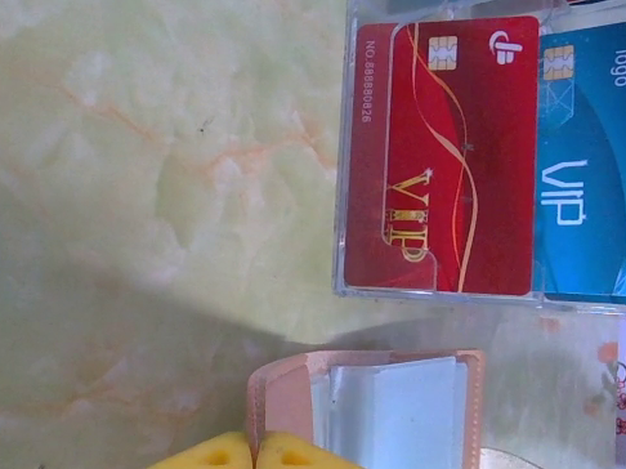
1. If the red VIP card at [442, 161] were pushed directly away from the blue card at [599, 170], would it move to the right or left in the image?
left
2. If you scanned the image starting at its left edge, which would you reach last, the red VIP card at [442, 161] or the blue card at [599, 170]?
the blue card
